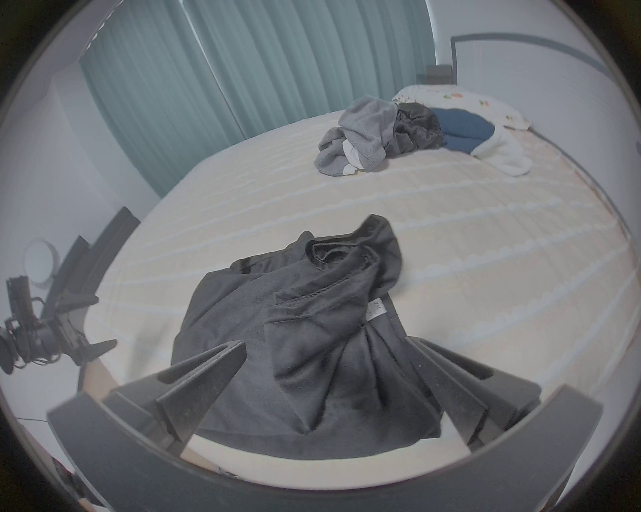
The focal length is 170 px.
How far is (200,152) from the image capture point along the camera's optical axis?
1.390 m

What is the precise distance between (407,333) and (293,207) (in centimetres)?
27.0

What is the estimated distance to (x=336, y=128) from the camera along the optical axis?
37.8 cm

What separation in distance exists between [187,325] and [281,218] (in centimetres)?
22.8

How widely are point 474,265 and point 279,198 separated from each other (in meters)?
0.352

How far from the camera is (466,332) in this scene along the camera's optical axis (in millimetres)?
127

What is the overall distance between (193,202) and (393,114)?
67.6cm

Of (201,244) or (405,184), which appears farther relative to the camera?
(201,244)

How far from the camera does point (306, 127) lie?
74.1 cm

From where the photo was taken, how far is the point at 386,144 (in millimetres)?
324

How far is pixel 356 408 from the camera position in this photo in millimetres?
109

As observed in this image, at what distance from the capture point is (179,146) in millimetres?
1295

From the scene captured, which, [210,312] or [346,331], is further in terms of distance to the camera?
[210,312]

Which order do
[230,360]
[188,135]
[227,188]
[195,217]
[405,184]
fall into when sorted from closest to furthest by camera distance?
[230,360], [405,184], [195,217], [227,188], [188,135]

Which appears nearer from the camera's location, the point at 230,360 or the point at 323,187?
the point at 230,360

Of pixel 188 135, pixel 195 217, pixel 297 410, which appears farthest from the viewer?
pixel 188 135

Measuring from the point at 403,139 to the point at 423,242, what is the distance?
0.873 ft

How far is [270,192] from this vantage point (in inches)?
14.83

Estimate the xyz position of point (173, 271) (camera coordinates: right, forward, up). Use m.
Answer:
(-0.322, 0.308, -0.034)

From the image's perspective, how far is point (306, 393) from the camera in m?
0.124

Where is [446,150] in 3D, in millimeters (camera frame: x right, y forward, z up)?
(304, 321, 256)

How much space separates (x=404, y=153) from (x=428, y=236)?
0.868ft

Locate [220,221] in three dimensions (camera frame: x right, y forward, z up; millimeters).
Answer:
(-232, 365, 82)
